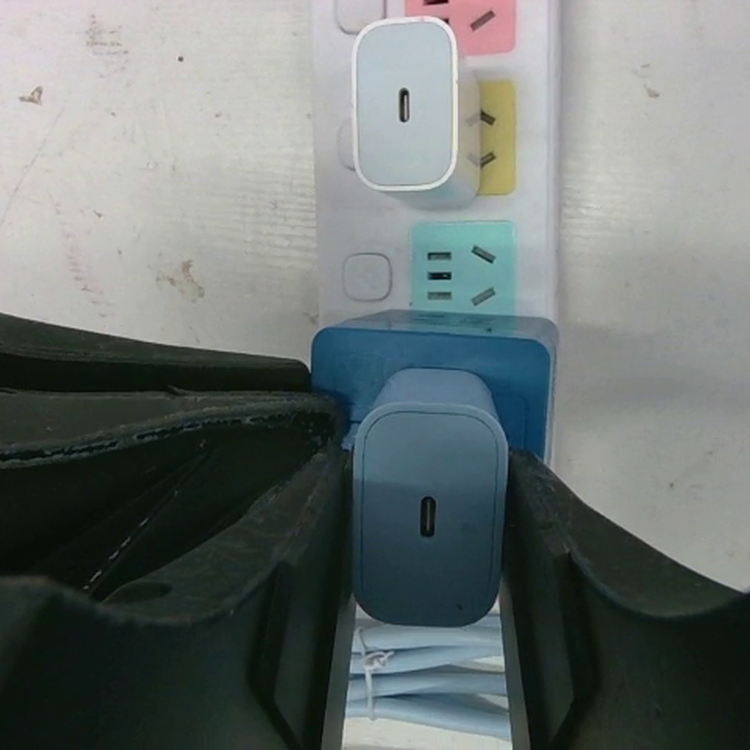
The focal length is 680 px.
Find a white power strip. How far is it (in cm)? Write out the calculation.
Position in the image: (386, 241)
Opposite edges: (316, 163), (557, 163)
Size in pixels = 557 − 316 = 241 px
Real size ≈ 8.1 cm
Depth = focal length × real size / size in pixels = 680 × 8.1 / 241 = 22.9 cm
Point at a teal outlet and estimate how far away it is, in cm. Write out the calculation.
Position in the image: (464, 250)
Opposite edges: (411, 268), (514, 268)
Size in pixels = 514 − 411 = 103 px
Real size ≈ 3.4 cm
Depth = focal length × real size / size in pixels = 680 × 3.4 / 103 = 22.4 cm
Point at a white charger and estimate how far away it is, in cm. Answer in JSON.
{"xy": [413, 78], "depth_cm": 16.9}
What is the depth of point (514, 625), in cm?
11.7
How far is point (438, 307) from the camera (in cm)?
22.1
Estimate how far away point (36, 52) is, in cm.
26.5
